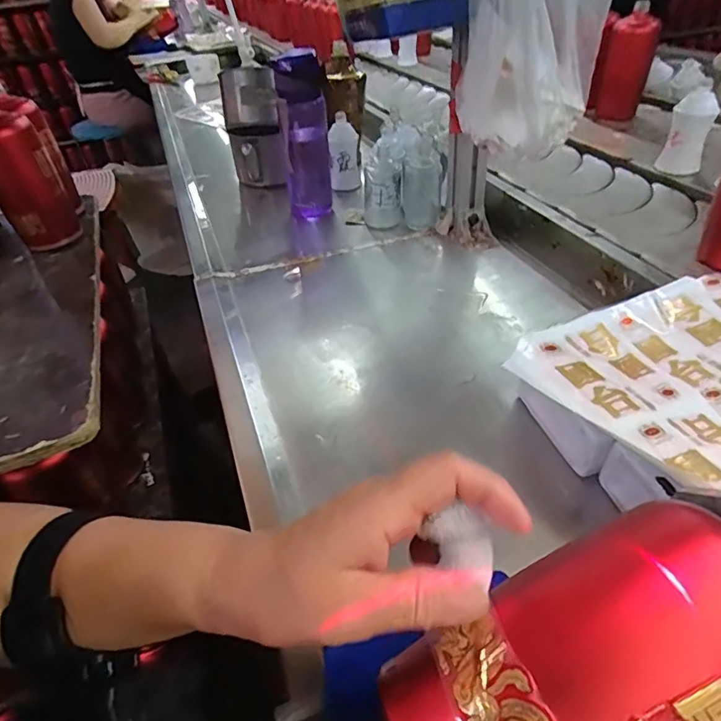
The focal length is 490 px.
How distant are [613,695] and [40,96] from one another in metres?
2.603

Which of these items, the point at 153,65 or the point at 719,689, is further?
the point at 153,65

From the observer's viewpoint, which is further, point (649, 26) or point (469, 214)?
point (649, 26)

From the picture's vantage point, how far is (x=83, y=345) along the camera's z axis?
506 mm

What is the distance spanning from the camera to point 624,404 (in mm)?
356

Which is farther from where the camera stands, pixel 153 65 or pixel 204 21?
pixel 204 21

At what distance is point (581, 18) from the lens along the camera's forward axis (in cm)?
48.2

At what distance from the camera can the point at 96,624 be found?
0.244 m

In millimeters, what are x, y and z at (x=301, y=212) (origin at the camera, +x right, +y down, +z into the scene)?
(-93, -236, 786)

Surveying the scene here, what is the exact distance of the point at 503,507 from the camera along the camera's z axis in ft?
0.696

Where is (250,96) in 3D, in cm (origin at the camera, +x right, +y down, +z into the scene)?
(-17.4, -41.9, 78.3)

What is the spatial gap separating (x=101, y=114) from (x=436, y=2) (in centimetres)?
201.8

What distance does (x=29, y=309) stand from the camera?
57.4 cm

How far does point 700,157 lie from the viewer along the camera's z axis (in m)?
0.713

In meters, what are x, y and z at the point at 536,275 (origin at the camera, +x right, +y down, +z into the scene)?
(0.224, -0.109, 0.631)

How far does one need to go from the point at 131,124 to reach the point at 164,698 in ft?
7.309

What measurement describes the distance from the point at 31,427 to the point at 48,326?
0.521 feet

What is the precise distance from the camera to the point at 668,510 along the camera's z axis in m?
0.224

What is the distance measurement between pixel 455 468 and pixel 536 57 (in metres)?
0.427

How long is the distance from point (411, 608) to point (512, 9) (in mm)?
511

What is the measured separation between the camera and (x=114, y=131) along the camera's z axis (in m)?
1.947

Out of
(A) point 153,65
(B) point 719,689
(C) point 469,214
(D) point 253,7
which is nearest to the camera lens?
(B) point 719,689

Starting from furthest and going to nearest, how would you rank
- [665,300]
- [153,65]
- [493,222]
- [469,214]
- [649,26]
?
1. [153,65]
2. [649,26]
3. [493,222]
4. [469,214]
5. [665,300]
